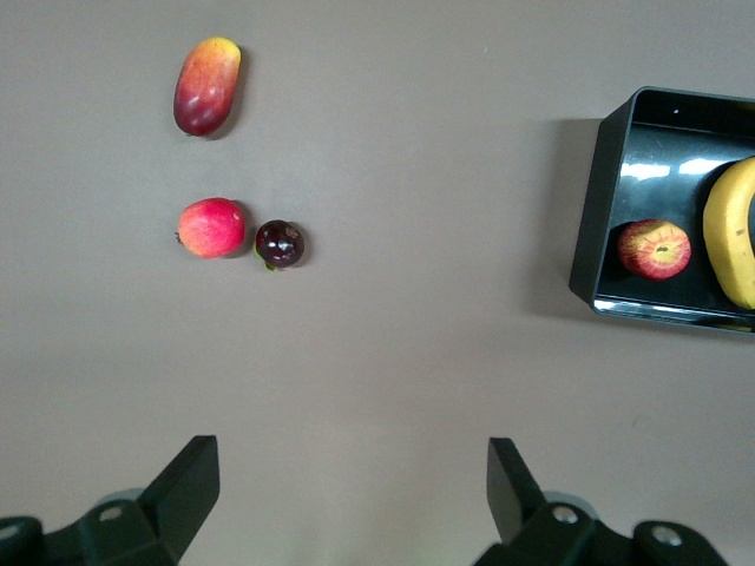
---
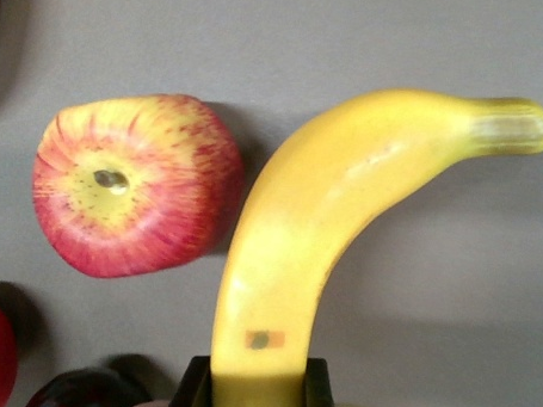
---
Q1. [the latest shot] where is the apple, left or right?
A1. left

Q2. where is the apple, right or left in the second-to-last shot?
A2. right

